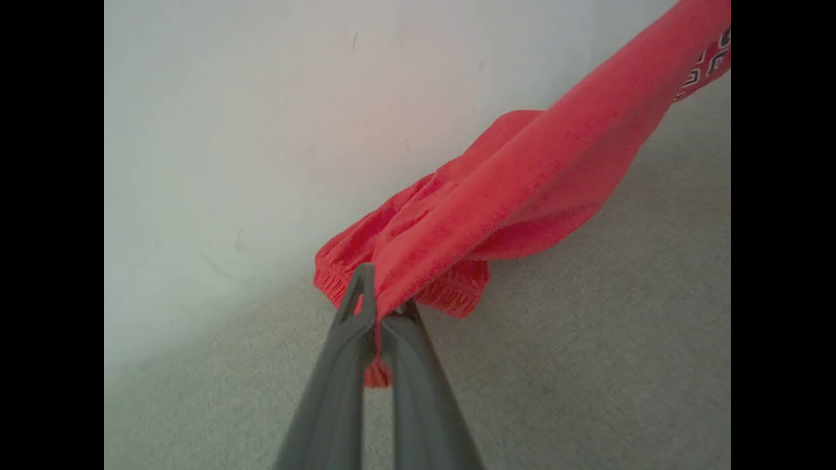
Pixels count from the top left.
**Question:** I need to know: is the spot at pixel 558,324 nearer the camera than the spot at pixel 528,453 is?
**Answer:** no

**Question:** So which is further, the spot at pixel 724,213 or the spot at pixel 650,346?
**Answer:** The spot at pixel 724,213 is the farther one.

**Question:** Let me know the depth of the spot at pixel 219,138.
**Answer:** 28.6 centimetres from the camera.

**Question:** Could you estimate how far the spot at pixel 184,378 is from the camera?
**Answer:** Maybe 19.7 centimetres.

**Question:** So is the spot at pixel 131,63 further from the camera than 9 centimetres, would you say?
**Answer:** yes

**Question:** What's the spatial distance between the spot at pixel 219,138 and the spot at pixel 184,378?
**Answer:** ~21.1 centimetres

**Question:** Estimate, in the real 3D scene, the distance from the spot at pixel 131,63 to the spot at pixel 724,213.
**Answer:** The distance is about 44.0 centimetres.

